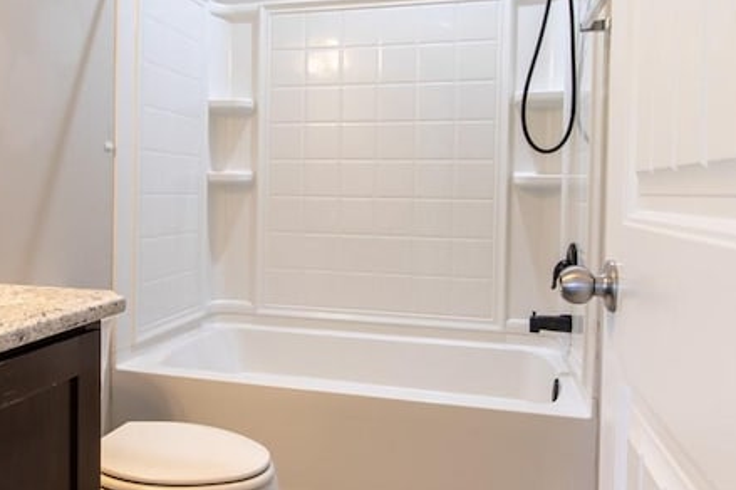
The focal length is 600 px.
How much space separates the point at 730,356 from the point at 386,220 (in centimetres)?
229

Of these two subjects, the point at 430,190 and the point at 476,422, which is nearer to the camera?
the point at 476,422

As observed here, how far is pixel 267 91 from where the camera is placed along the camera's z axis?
8.96 ft

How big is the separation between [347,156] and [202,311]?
97cm

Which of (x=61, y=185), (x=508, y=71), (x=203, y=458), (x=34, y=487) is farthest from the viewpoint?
(x=508, y=71)

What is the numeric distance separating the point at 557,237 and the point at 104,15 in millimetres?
1909

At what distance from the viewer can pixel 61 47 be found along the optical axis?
165 centimetres

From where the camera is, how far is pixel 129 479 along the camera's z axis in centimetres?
135

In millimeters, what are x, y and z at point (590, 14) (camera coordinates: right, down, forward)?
(620, -648, 1724)

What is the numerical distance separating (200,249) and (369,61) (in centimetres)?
114

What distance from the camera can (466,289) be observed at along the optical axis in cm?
265

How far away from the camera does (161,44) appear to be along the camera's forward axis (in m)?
2.26

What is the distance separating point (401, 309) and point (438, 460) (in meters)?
0.93

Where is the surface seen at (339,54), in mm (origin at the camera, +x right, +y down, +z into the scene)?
(-132, -863, 2682)

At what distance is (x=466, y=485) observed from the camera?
73.5 inches

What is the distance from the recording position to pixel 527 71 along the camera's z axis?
2.55m

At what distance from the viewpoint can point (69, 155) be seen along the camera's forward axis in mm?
1721

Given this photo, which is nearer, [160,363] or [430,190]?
[160,363]

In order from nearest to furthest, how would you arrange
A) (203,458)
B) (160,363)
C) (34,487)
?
(34,487)
(203,458)
(160,363)

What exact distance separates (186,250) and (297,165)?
0.64 metres

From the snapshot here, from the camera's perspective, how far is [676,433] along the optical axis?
0.57 meters

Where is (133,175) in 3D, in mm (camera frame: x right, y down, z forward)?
(-846, -249, 2082)

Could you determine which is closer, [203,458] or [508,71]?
[203,458]
